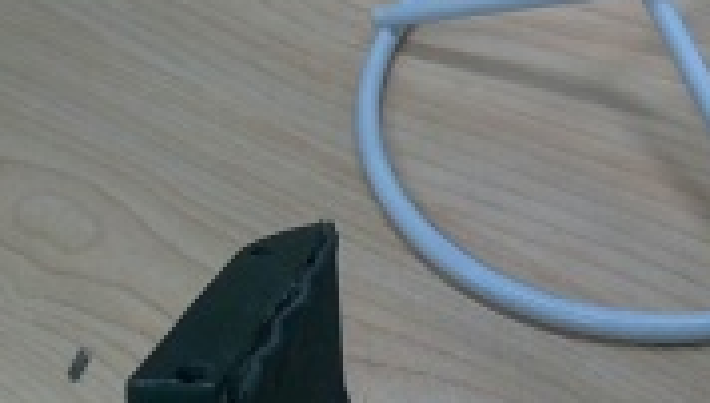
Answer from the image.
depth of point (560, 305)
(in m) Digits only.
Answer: 0.159
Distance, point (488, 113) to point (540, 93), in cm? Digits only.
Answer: 1.3
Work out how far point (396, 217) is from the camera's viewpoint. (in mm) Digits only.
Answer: 181
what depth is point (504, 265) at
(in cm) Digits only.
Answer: 17.2
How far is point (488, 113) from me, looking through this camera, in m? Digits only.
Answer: 0.199
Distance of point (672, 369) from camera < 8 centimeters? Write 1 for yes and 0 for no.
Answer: 0
